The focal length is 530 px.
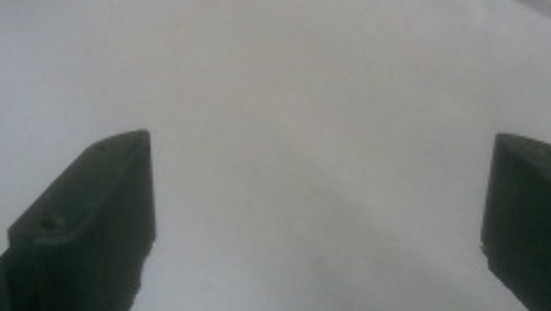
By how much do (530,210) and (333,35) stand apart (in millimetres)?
148

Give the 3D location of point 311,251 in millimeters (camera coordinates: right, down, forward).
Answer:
(12, 31, 176)

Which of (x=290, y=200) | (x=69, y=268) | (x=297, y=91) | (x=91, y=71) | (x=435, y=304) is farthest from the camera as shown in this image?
(x=91, y=71)

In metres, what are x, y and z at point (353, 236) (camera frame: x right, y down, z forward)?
(0.026, 0.027, 0.176)

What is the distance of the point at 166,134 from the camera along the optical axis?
0.683ft

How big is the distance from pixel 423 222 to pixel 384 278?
2.3cm

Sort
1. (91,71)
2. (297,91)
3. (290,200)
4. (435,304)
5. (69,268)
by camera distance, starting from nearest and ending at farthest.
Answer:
(69,268) → (435,304) → (290,200) → (297,91) → (91,71)

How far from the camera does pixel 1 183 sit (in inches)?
8.23

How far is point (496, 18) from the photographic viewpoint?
0.213 meters

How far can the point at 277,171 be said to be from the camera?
0.193 metres

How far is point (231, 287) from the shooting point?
173 mm

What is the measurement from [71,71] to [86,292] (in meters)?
0.189

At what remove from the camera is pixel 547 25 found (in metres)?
0.207

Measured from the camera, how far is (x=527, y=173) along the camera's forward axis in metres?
0.087

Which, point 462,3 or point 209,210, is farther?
point 462,3

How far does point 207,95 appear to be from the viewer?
21.5cm

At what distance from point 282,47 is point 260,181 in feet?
0.208

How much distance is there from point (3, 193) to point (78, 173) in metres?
0.147

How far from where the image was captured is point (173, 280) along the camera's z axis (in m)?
0.178

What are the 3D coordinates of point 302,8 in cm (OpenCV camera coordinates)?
(1.2, -6.6, 23.3)

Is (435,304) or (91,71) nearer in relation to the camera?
(435,304)

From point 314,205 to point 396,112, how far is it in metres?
0.048

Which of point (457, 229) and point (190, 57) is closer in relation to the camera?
point (457, 229)
